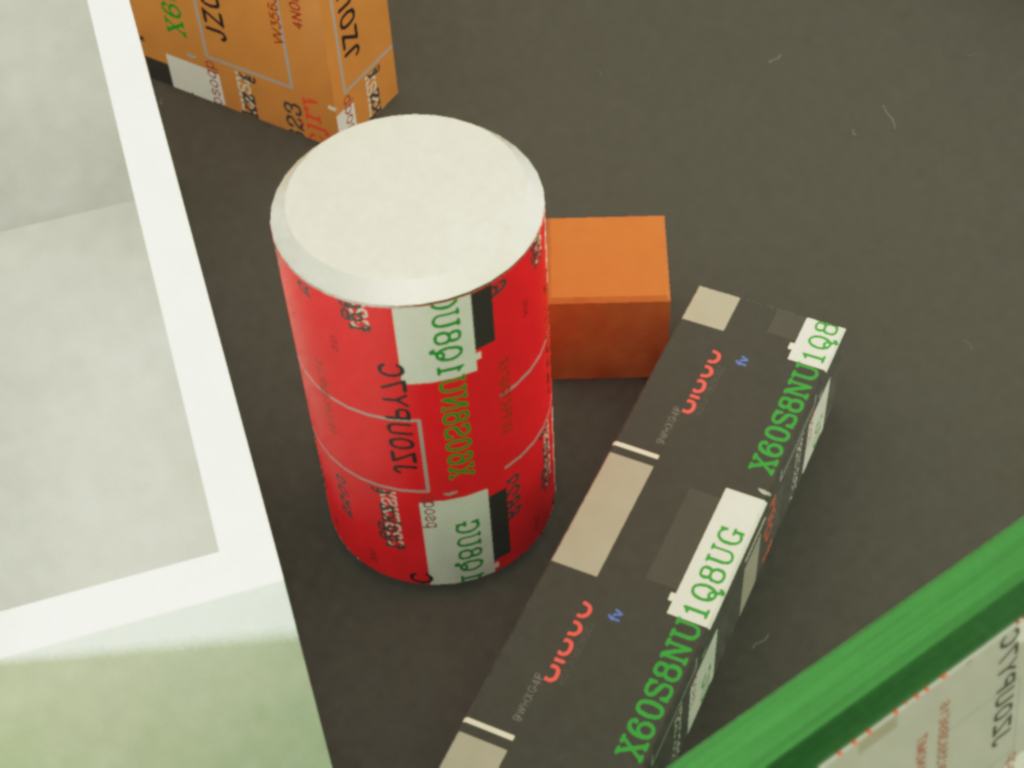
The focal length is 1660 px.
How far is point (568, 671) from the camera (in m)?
0.410
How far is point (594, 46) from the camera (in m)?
0.626
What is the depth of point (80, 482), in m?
0.495
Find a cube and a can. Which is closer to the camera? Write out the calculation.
Cube: at (607, 296), depth: about 49.0 cm
Can: at (423, 342), depth: about 38.8 cm
Depths: 38.8 < 49.0
Answer: can
